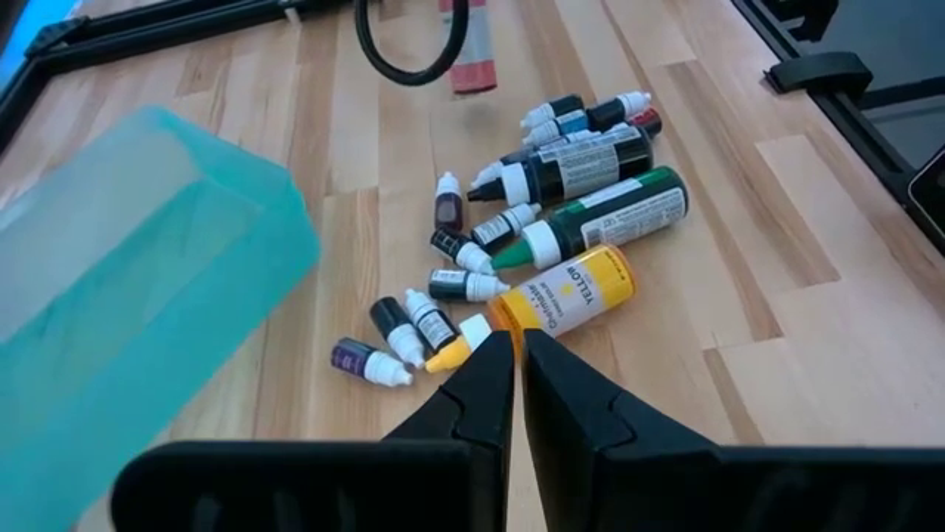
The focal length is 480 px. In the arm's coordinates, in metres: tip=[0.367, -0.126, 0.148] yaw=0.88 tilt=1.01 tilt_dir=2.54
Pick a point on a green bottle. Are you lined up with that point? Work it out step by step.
Green bottle: pixel (609, 217)
Where the gripper would land if lowered vertically: (543, 500)
Error right in the image ≈ 0.051 m
Error up in the image ≈ 0.138 m
Image right, in the arm's axes = (cos(yaw), sin(yaw)) = (cos(0.88), sin(0.88)) = (0.637, 0.771)
Image up, in the arm's axes = (-sin(yaw), cos(yaw)) = (-0.771, 0.637)
Move = error right * image right + error up * image up = 0.051 * (0.637, 0.771) + 0.138 * (-0.771, 0.637) = (-0.074, 0.127) m
New position = tip + move = (0.367, -0.126) + (-0.074, 0.127) = (0.293, 0.001) m
Length of the move = sqrt((-0.074)^2 + 0.127^2) = 0.147 m
Lined up (within 0.02 m)? 0.147 >= 0.02, so no
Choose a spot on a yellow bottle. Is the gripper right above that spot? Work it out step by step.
Yellow bottle: pixel (569, 290)
Where the gripper would land if lowered vertically: (543, 500)
Error right in the image ≈ 0.022 m
Error up in the image ≈ 0.092 m
Image right, in the arm's axes = (cos(yaw), sin(yaw)) = (cos(0.88), sin(0.88)) = (0.637, 0.771)
Image up, in the arm's axes = (-sin(yaw), cos(yaw)) = (-0.771, 0.637)
Move = error right * image right + error up * image up = 0.022 * (0.637, 0.771) + 0.092 * (-0.771, 0.637) = (-0.057, 0.076) m
New position = tip + move = (0.367, -0.126) + (-0.057, 0.076) = (0.310, -0.050) m
Length of the move = sqrt((-0.057)^2 + 0.076^2) = 0.095 m
Lined up (within 0.02 m)? 0.095 >= 0.02, so no
